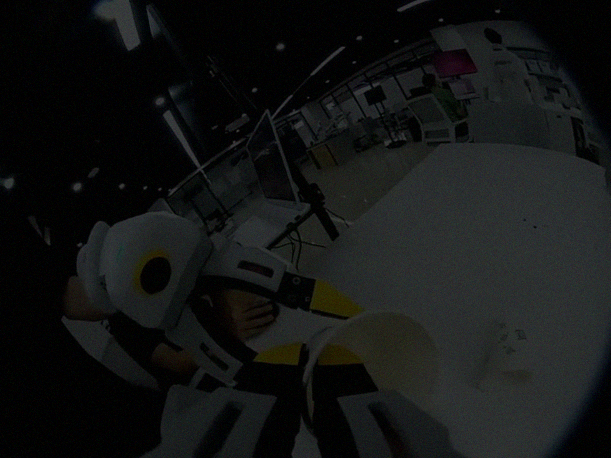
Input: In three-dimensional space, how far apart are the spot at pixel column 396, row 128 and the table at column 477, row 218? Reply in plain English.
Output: About 470 centimeters apart.
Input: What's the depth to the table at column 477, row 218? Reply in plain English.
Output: The table at column 477, row 218 sits about 33 centimeters away.
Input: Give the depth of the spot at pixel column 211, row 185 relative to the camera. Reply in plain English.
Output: About 536 centimeters from the camera.
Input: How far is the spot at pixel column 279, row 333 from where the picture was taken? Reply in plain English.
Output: Estimated at 40 centimeters.
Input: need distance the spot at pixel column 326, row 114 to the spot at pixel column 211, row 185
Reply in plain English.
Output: My estimate is 422 centimeters.
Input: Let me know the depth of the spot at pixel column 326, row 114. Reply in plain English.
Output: It's about 533 centimeters away.
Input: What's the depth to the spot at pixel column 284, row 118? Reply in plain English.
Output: 527 centimeters.
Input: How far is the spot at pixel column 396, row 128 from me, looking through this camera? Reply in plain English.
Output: Depth: 379 centimeters.
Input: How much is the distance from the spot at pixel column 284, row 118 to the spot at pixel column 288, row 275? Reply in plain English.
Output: approx 649 centimeters
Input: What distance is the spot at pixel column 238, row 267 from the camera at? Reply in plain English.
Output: The camera is 14 centimeters from the spot at pixel column 238, row 267.
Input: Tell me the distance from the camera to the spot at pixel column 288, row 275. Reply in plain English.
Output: 14 centimeters from the camera.
